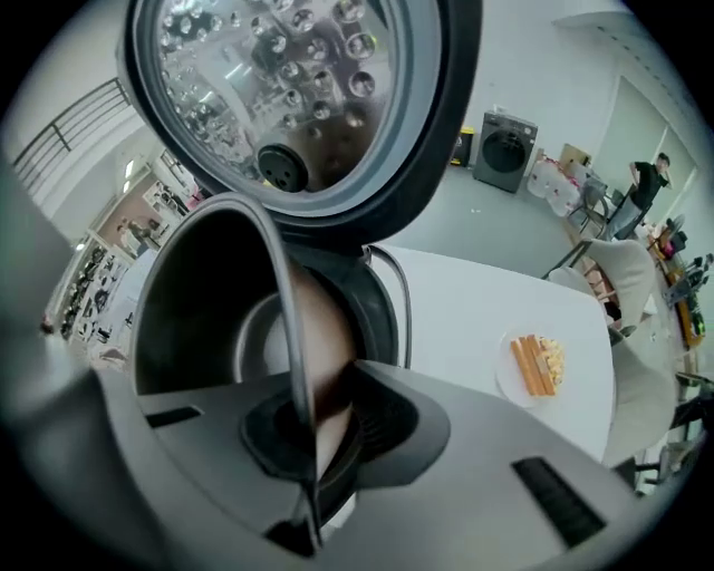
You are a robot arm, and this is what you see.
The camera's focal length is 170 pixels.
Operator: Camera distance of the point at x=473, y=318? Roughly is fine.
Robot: Approx. 28 centimeters
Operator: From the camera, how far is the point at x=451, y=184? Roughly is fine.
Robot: Approx. 173 centimeters
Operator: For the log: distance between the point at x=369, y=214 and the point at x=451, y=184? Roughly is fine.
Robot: Approx. 228 centimeters
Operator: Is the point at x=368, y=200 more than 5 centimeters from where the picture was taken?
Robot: Yes
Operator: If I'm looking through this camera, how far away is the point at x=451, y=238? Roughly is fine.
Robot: Approx. 134 centimeters
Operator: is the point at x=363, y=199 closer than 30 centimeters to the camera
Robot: Yes
